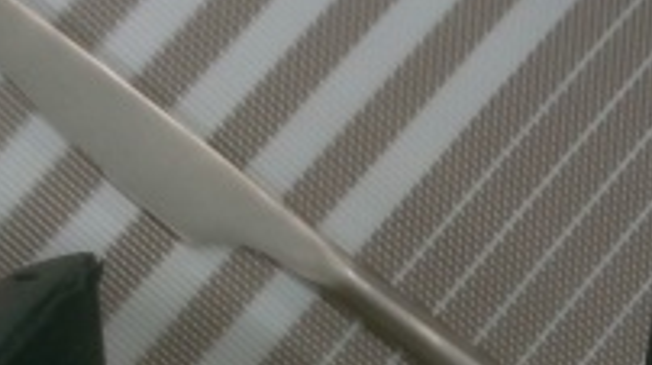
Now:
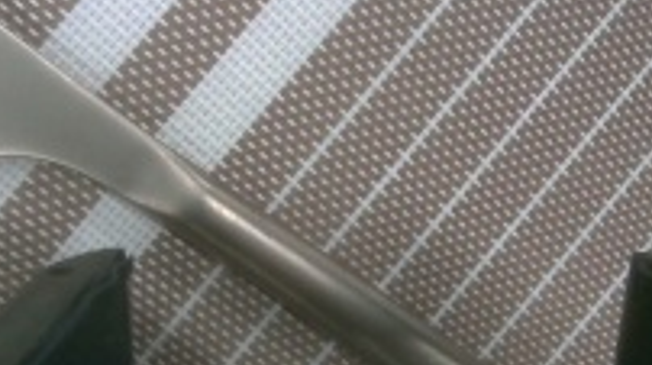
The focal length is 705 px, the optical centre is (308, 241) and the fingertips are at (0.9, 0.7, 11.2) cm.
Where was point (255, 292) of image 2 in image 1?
[380, 344]
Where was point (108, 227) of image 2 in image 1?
[279, 293]
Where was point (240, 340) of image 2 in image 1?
out of view
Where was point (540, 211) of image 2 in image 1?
[601, 279]
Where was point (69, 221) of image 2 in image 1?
[253, 288]
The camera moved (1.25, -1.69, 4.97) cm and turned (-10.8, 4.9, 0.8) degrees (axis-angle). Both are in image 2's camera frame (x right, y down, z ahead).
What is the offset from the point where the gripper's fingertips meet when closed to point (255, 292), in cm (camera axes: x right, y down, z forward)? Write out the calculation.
Same point in image 1: (380, 344)
Lens distortion: small
Without the rotation = (380, 344) rotated by (10.8, -4.9, -0.8) degrees = (319, 210)
Shift in y = 210 − 292 = -82 px
Pixels from centre = 210 − 241 = -31 px
Depth = (focal length × move down − pixels from centre × move ahead) / shift = (705 × (-1.69) − (-31) × 4.97) / (-82) = (-1191.45 − (-154.07)) / (-82) = -1037.38 / (-82) = 12.7 cm
Right of the camera = (x − centre x) × depth / focal length = (255 − 308) × 12.7 / 705 = -1.0 cm
Down from the camera = (y − centre y) × depth / focal length = (292 − 241) × 12.7 / 705 = 0.9 cm
From the fingertips = (right, down, depth) − fingertips = (-1.0, 0.9, 12.7) − (0.9, 0.7, 11.2) = (-1.9, 0.2, 1.5) cm
Between the fingers? maybe
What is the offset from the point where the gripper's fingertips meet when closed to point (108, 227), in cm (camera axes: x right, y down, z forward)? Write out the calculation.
Same point in image 1: (279, 293)
Lens distortion: small
Without the rotation = (279, 293) rotated by (10.8, -4.9, -0.8) degrees = (218, 160)
Shift in x = 218 − 108 = 110 px
Pixels from centre = 218 − 308 = -90 px
Depth = (focal length × move right − pixels from centre × move ahead) / shift = (705 × 1.25 − (-90) × 4.97) / 110 = (881.25 − (-447.3)) / 110 = 1328.55 / 110 = 12.1 cm
Right of the camera = (x − centre x) × depth / focal length = (108 − 308) × 12.1 / 705 = -3.4 cm
Down from the camera = (y − centre y) × depth / focal length = (227 − 241) × 12.1 / 705 = -0.2 cm
From the fingertips = (right, down, depth) − fingertips = (-3.4, -0.2, 12.1) − (0.9, 0.7, 11.2) = (-4.3, -0.9, 0.9) cm
Between the fingers? maybe
